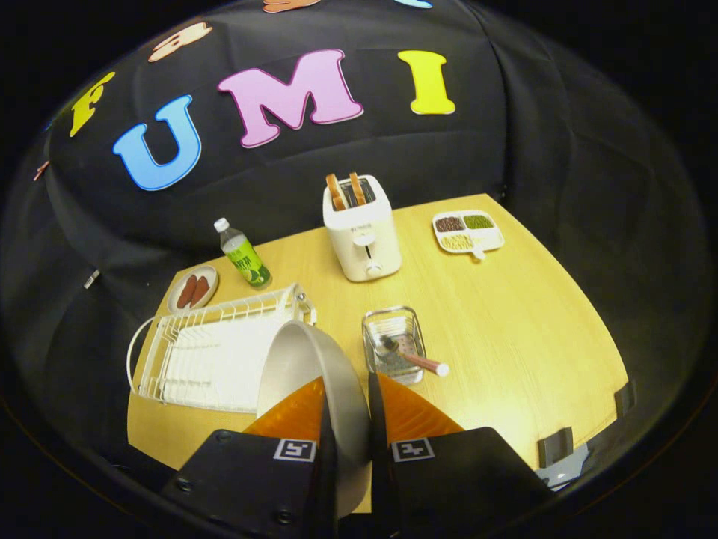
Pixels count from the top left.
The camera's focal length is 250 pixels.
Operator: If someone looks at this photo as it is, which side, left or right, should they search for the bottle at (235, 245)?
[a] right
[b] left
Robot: b
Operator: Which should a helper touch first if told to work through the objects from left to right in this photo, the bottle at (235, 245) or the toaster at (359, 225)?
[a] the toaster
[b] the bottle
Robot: b
